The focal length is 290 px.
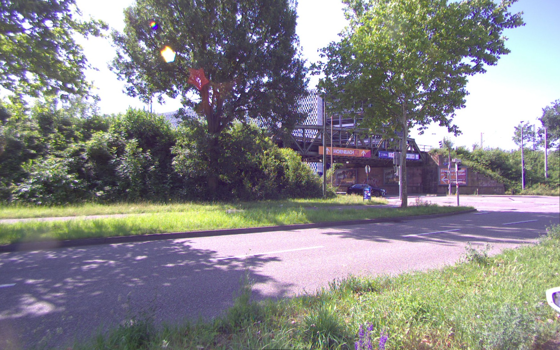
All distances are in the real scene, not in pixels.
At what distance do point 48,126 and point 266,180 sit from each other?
56.2 ft

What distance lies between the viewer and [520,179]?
4177 cm

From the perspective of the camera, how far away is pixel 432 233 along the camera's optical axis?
8696mm

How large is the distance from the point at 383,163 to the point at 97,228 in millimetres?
48568

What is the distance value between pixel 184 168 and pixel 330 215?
12.0 metres

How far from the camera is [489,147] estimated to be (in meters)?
53.7

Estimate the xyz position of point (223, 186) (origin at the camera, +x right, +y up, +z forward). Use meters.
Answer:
(-4.34, -0.67, 21.21)

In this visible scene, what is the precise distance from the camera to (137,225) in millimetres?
8760

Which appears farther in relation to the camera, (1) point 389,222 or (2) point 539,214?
(2) point 539,214

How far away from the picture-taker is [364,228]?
1004cm

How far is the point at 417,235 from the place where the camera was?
8282 millimetres

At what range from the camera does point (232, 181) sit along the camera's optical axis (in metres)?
23.1

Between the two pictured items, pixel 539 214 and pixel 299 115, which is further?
pixel 299 115

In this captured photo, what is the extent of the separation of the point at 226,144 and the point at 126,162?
6.90 m

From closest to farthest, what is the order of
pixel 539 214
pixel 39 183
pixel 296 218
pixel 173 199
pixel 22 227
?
pixel 22 227 < pixel 296 218 < pixel 539 214 < pixel 39 183 < pixel 173 199

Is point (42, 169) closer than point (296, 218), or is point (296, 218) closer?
point (296, 218)

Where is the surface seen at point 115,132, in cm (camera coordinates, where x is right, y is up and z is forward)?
(-1261, 321, 2173)

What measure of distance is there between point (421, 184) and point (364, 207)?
35033 mm

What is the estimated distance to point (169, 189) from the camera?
67.0ft

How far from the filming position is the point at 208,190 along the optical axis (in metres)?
21.6

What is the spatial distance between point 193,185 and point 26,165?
9.39m

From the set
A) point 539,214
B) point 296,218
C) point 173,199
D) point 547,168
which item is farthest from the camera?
point 547,168

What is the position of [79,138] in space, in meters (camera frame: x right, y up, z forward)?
(-14.76, 2.70, 20.95)
